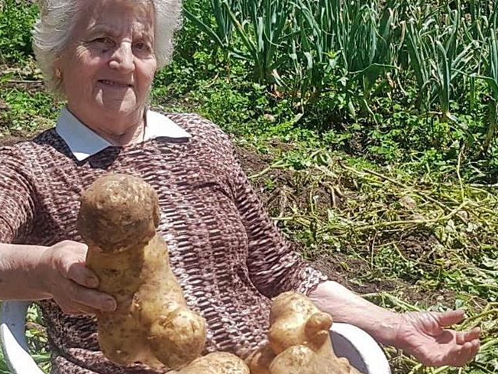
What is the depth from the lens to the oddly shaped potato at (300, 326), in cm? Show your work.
Edge pixels: (270, 323), (332, 323)
Actual size across the view ≈ 9.7 cm
Size in the image = 332 − 270 = 62 px
Focal length ≈ 960 px
Depth = focal length × actual size ÷ size in the image = 960 × 9.7 ÷ 62 = 150.2 cm
